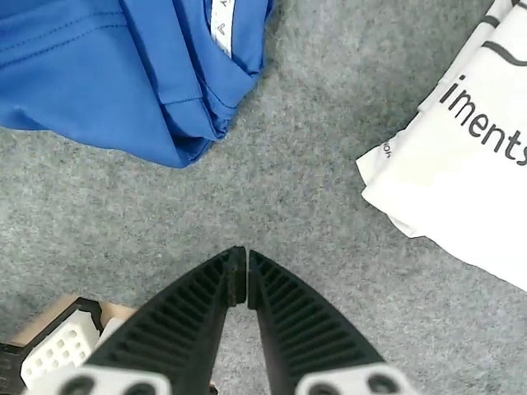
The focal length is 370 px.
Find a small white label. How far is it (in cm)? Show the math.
Location: (222, 16)
Edges: (211, 27), (232, 28)
Size in the image = √((232 - 211)² + (28 - 27)²) = 21 px
Real size ≈ 1.0 cm
Depth = focal length · real size / size in the image = 370 · 1.0 / 21 = 17.6 cm
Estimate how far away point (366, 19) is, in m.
0.207
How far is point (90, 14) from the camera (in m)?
0.182
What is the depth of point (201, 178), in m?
0.229
